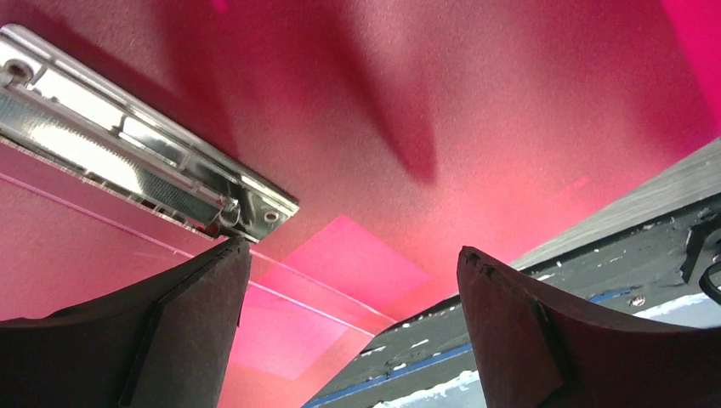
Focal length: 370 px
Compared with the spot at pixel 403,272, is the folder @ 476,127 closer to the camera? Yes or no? Yes.
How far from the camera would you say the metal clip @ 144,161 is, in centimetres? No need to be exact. 12 centimetres.
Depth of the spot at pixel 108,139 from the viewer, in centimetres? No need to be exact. 12 centimetres.
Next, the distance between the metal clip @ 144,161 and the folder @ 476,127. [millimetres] 121 millimetres.
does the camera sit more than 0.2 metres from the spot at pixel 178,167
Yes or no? No.
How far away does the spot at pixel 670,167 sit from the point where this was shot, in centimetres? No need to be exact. 18 centimetres.
